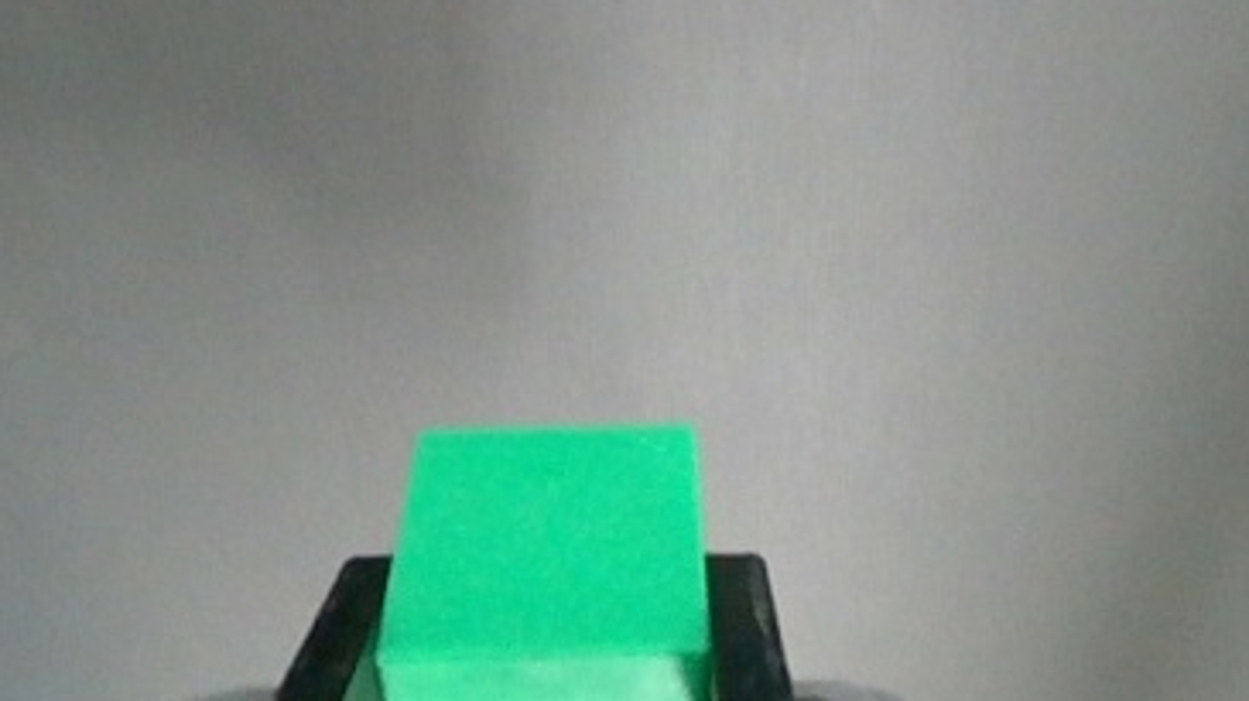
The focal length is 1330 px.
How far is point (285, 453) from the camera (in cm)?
32.4
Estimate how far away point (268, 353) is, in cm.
30.5
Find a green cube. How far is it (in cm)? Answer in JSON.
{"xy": [549, 634], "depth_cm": 13.7}
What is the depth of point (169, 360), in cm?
30.5
